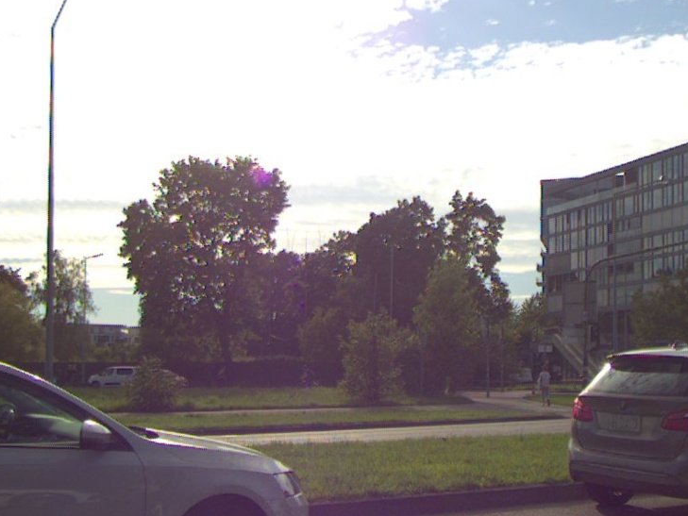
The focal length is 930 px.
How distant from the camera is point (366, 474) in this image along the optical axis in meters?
8.97

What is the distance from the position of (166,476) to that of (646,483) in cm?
468

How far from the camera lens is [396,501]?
8.47 m

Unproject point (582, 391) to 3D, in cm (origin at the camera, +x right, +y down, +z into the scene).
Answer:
(221, 120, 865)

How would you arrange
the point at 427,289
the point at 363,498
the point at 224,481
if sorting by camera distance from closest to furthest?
the point at 224,481, the point at 363,498, the point at 427,289

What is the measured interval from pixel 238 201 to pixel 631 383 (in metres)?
71.1

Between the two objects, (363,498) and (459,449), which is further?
(459,449)

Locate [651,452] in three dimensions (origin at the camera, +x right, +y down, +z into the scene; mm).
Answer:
(2629, 1601, 7942)

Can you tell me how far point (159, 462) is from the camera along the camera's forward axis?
16.3 ft

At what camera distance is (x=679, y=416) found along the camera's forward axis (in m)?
7.92

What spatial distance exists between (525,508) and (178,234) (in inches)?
2854

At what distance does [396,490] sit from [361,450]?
8.40 ft

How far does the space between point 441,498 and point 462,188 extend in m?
70.9

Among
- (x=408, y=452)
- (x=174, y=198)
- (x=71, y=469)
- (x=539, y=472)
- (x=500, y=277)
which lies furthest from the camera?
(x=174, y=198)

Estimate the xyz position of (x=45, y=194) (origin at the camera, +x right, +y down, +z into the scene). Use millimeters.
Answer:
(-7256, -1475, 22530)

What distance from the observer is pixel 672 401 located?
8.02 meters

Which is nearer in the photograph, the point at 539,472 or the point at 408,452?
the point at 539,472

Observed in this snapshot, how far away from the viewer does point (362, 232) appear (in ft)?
263

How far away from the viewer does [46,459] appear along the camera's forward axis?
4.60 m

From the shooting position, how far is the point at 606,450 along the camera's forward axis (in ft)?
27.2

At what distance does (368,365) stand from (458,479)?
26538 mm

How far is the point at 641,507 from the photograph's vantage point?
8738mm

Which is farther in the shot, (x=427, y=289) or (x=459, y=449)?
(x=427, y=289)
